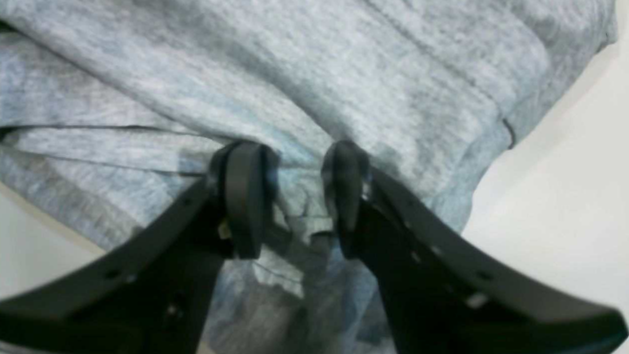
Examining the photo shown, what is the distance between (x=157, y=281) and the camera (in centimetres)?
6.0

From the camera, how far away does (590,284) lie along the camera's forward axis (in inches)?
5.01

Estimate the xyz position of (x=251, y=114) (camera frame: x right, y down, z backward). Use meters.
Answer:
(-0.023, -0.023, -0.102)

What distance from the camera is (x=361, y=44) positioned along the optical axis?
0.096 metres

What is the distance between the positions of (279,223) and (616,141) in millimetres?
149

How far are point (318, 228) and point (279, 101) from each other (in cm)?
5.0

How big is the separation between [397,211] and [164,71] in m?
0.093

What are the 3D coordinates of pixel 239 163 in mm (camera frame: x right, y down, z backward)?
(-24, -4, -87)

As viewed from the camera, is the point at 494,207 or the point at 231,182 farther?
the point at 494,207

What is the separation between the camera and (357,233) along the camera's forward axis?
0.291 ft

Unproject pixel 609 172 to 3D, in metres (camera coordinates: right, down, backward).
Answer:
(0.130, -0.002, -0.119)

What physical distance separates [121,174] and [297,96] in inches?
2.98

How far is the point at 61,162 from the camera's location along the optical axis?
10.5cm

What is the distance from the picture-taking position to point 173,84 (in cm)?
9.8

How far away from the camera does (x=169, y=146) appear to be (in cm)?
10.6

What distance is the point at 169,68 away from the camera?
9.8 centimetres

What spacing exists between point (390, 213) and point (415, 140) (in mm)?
35

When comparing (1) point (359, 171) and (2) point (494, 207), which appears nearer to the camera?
(1) point (359, 171)

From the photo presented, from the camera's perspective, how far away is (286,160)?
104mm

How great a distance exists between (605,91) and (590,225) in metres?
0.059
